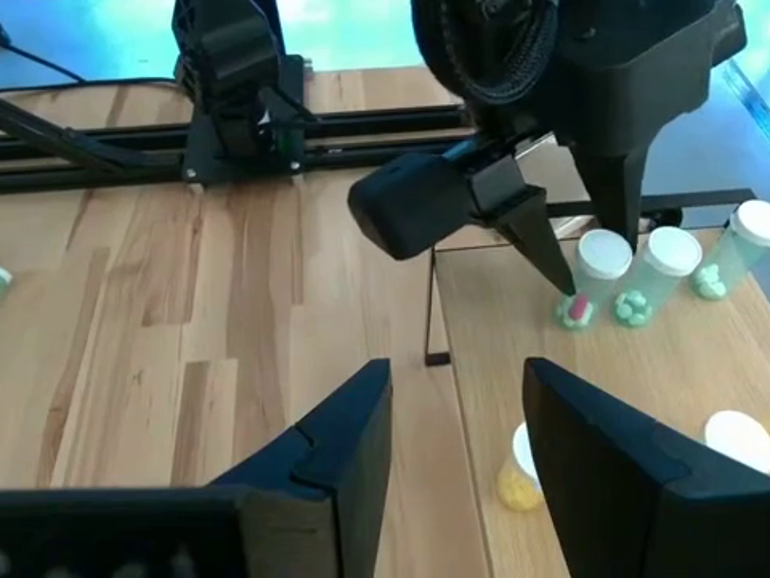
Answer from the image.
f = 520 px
To carry the bottle seen at <603, 248> over to the white cap seen at <761, 222>, should the arm head toward the left side of the frame? no
To move the view from the white cap seen at <761, 222> over to the bottle seen at <603, 248>, should the frame pan left or right? left
